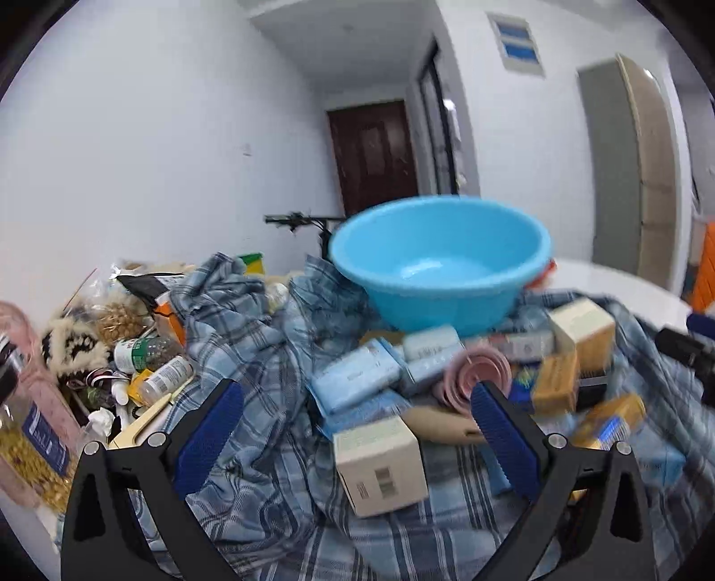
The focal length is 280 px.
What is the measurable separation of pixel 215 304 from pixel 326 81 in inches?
151.48

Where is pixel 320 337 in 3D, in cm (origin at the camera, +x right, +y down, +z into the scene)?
(-4.8, 4.6, 35.6)

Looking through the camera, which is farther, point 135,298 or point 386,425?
point 135,298

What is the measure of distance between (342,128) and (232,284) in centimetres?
416.5

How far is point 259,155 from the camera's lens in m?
1.391

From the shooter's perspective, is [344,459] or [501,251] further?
[501,251]

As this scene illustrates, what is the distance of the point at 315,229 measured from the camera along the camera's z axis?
252.2 cm

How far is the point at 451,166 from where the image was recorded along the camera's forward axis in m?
2.252

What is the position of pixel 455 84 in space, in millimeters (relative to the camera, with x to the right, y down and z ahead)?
(623, -1374, 1247)

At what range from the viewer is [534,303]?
1.125ft

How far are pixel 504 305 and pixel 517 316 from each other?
0.057 meters

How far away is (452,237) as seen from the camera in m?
0.474

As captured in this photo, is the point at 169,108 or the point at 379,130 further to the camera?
the point at 379,130

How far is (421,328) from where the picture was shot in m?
0.324

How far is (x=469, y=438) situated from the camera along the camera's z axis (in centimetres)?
18.2

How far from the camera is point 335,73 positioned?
100.67 inches

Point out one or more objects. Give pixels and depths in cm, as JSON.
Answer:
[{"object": "white cardboard box", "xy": [380, 465], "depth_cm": 14.4}]

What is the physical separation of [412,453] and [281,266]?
1626 mm
